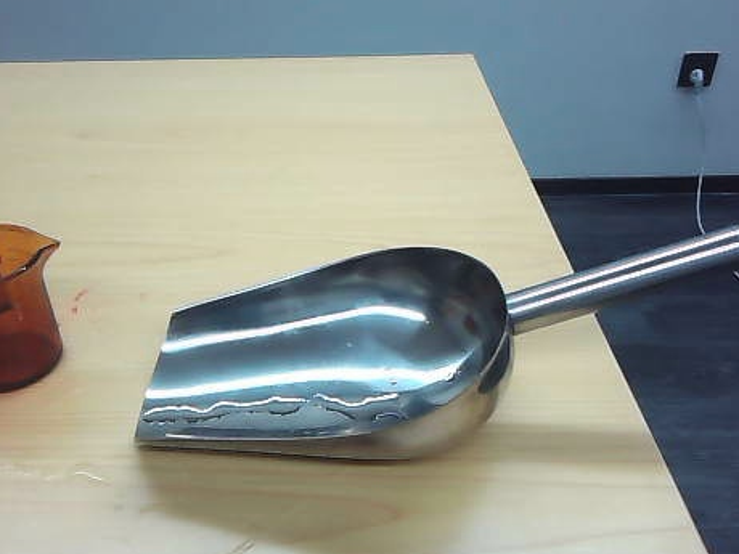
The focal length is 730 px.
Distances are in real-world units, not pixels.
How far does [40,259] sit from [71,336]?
54 mm

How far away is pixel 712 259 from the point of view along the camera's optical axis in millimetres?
310

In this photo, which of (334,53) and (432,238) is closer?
(432,238)

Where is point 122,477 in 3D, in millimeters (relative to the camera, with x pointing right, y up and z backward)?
(-102, -83, -299)

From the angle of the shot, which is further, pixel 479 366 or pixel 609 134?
pixel 609 134

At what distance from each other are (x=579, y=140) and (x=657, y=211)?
0.966 feet

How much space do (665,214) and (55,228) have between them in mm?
1879

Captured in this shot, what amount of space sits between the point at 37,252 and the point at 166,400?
3.57 inches

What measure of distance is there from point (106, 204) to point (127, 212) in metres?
0.020

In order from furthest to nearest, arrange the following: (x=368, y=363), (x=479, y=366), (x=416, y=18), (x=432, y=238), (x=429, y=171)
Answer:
(x=416, y=18)
(x=429, y=171)
(x=432, y=238)
(x=368, y=363)
(x=479, y=366)

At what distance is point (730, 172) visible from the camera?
211.0 cm

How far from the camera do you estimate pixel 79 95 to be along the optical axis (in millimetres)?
668

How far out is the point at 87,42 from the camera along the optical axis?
1.727 meters

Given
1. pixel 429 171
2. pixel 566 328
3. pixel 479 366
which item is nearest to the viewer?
pixel 479 366

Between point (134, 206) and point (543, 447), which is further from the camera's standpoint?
point (134, 206)

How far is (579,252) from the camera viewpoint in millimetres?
1877

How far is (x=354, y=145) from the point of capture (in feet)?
1.896

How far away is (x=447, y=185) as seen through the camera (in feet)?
1.704

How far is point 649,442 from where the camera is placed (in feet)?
1.042

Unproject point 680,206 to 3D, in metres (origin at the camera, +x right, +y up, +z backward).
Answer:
(0.869, 0.196, -2.080)

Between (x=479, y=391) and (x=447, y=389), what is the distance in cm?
2.4

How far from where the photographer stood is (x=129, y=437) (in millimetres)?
319

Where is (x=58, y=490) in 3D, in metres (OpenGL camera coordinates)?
(-0.127, -0.087, -0.294)
